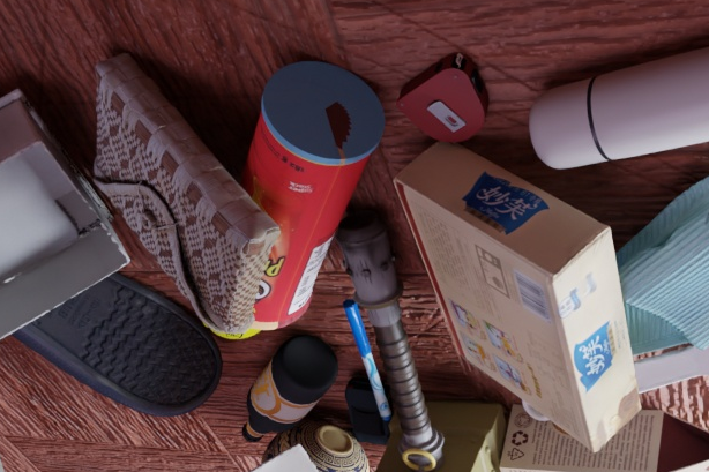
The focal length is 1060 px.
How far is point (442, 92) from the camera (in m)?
0.68
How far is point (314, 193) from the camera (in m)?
0.72
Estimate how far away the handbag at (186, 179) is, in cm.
75.3
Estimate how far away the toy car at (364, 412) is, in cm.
103.9
